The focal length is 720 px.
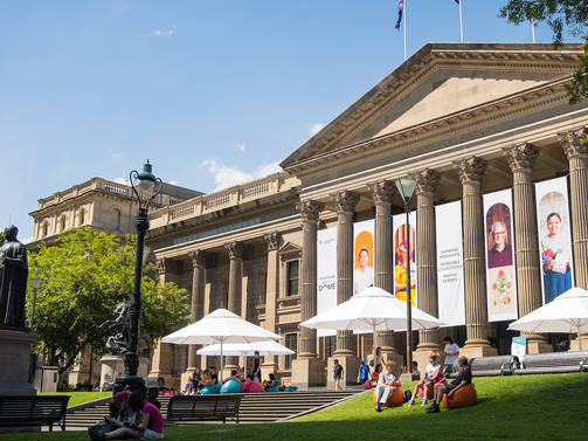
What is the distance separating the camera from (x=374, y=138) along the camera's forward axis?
35.3 meters

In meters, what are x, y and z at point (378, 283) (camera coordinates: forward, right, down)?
(33.61, 3.95, 2.96)

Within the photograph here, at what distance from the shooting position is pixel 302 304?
3737 cm

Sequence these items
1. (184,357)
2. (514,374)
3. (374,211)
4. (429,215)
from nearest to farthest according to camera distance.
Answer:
(514,374) → (429,215) → (374,211) → (184,357)

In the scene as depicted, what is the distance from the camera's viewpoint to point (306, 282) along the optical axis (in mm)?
37621

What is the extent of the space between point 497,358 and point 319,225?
2206 cm

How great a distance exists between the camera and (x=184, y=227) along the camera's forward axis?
50.8m

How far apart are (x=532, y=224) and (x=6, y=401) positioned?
70.4 feet

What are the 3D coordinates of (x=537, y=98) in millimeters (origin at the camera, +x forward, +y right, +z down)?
(29403, 10086, -5048)

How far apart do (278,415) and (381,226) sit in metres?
15.3

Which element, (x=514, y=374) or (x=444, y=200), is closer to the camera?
(x=514, y=374)

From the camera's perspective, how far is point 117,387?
53.3ft

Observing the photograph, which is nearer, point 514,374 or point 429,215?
point 514,374

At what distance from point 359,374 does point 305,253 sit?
27.9ft

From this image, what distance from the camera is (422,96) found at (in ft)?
113

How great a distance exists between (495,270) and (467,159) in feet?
17.2

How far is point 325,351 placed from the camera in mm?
40681

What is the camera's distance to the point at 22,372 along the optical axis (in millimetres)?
16505

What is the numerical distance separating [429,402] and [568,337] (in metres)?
14.0

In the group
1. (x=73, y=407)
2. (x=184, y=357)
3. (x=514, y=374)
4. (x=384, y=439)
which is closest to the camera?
(x=384, y=439)

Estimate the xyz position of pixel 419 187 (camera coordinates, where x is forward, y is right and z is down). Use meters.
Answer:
(33.27, 5.82, -1.52)

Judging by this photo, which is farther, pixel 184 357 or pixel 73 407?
pixel 184 357

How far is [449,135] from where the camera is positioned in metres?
32.6
